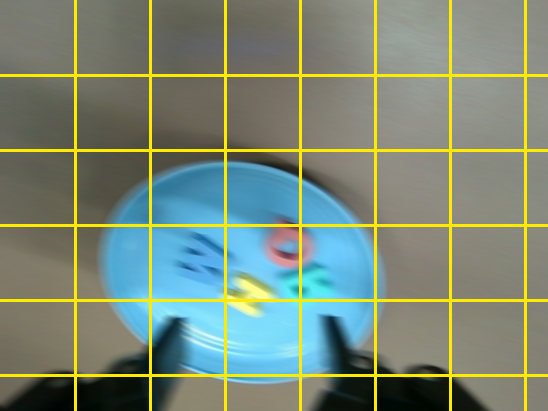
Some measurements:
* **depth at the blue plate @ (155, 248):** 24.8 centimetres
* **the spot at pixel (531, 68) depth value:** 17.9 centimetres
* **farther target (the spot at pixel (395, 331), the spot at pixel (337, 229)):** the spot at pixel (395, 331)
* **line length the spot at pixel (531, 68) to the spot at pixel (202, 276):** 24.3 centimetres
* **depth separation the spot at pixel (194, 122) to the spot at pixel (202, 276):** 4.2 centimetres
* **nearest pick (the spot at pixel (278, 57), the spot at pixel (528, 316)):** the spot at pixel (278, 57)
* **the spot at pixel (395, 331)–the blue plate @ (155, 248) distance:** 20.3 centimetres
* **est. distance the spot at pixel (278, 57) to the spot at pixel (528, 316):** 26.6 centimetres
